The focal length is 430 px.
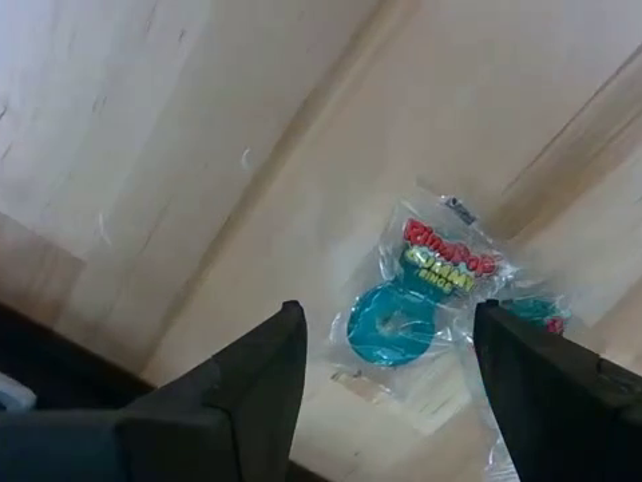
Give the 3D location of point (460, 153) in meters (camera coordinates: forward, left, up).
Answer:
(0.112, -0.037, 0.023)

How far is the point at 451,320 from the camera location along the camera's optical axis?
0.13 metres

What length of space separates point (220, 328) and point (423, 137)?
9.0 centimetres

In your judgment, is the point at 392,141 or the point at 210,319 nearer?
the point at 392,141

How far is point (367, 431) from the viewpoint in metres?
0.16

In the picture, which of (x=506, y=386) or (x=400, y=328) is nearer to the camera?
(x=506, y=386)

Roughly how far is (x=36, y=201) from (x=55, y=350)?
5.2 centimetres

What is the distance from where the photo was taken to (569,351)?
0.07 meters

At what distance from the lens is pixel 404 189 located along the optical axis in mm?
119

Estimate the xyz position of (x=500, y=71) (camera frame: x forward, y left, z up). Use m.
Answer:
(0.103, -0.044, 0.041)

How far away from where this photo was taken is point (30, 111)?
0.12 meters

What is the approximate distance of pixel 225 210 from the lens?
0.13 metres

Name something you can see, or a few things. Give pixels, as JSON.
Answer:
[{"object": "clear-wrapped teal ring candy", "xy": [436, 268]}]

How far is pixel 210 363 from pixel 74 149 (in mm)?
88

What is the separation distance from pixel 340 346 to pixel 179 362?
0.06m

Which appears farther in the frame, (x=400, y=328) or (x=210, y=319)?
(x=210, y=319)

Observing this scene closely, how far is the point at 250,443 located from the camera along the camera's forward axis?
6.7cm

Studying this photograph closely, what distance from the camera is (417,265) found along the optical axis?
114 mm
